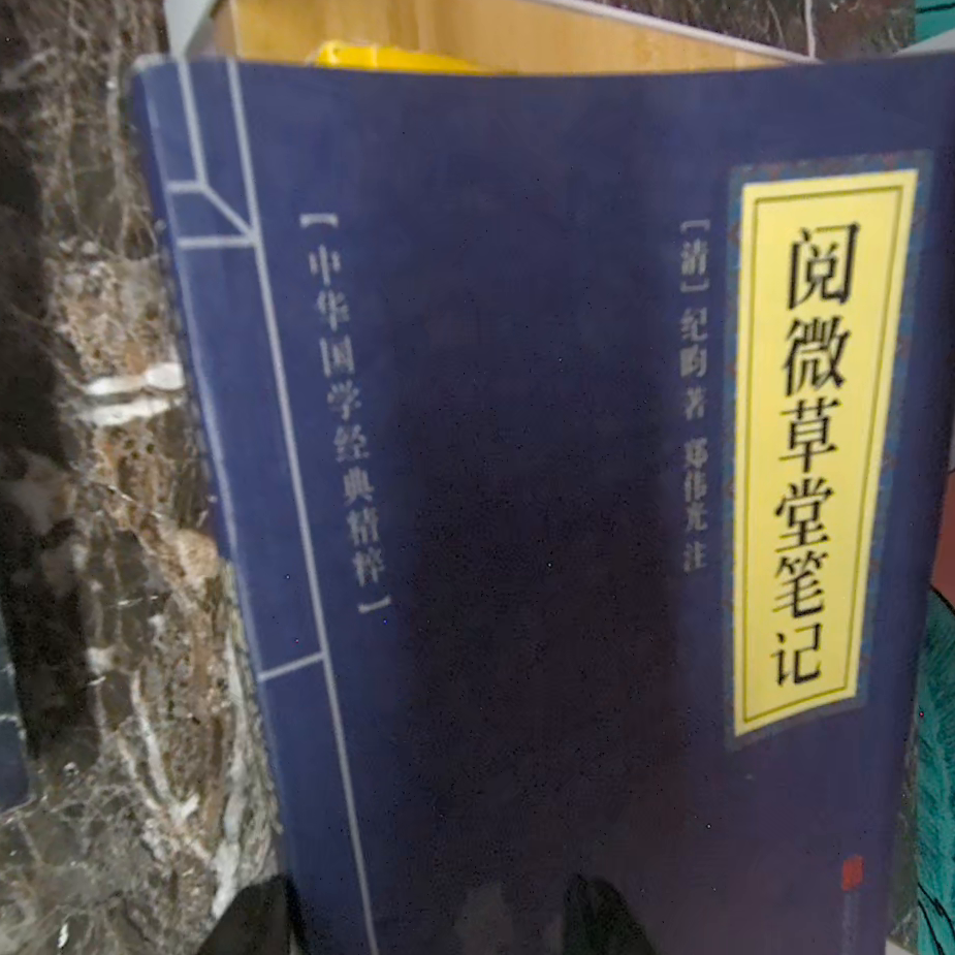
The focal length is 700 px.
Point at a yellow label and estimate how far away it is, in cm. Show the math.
Position in the image: (826, 231)
Endpoints: (812, 709), (829, 176)
Span in pixels = √((829 - 812)² + (709 - 176)²) = 533 px
Physical span ≈ 9.2 cm
Distance = focal length · physical span / span in pixels = 700 · 9.2 / 533 = 12.1 cm
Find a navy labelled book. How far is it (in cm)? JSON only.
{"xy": [571, 322], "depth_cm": 10.4}
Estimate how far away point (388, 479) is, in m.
0.094
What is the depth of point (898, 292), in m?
0.121
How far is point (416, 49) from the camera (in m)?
0.136
